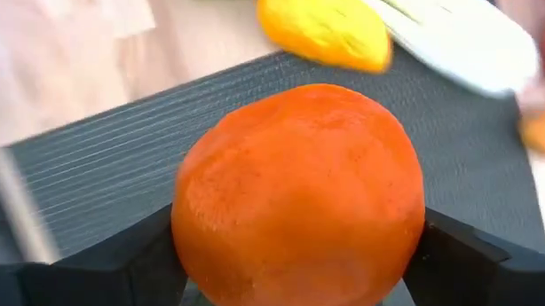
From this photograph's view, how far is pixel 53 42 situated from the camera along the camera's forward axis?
265mm

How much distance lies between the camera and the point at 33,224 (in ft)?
0.935

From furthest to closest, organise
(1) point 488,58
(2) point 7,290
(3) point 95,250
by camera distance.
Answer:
(1) point 488,58 > (3) point 95,250 > (2) point 7,290

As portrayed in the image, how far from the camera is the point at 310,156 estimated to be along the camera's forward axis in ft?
0.223

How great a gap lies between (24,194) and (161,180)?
0.140 m

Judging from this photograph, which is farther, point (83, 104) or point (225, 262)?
point (83, 104)

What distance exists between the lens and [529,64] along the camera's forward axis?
0.244m

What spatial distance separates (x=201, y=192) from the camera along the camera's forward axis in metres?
0.070

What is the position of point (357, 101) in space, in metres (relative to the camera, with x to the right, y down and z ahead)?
(0.023, -0.014, 0.078)

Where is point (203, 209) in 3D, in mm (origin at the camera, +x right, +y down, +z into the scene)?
(-17, 14, 69)

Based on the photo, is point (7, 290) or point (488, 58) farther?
point (488, 58)

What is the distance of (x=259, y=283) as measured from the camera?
69mm

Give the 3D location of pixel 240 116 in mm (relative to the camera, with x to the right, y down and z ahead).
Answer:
(-9, -10, 80)

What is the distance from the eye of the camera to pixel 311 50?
0.246 m

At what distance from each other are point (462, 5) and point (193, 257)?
0.926 feet

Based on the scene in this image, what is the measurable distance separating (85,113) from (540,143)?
43.5cm

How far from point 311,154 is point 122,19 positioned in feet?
0.908

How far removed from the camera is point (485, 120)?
0.948ft

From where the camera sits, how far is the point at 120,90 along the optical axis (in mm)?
272

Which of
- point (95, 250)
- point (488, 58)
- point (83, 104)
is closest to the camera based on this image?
point (95, 250)

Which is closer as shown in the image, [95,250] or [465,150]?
[95,250]

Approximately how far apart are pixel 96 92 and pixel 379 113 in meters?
0.281

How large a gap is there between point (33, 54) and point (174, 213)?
296 millimetres
